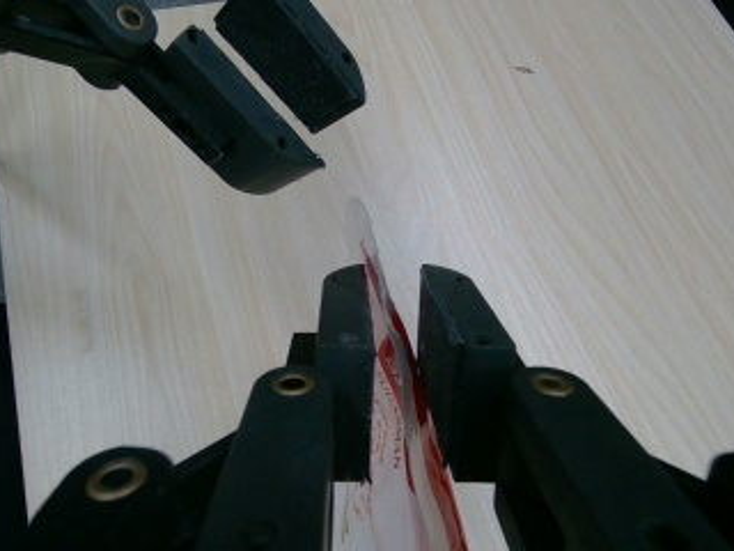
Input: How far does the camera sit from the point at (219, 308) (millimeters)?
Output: 286 mm
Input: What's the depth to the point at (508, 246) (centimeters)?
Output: 33.1 cm
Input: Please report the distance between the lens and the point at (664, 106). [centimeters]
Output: 40.0 cm
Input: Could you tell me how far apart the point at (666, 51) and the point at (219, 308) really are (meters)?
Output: 0.418 m
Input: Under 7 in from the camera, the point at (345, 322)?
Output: yes
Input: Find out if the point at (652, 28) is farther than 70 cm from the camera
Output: no
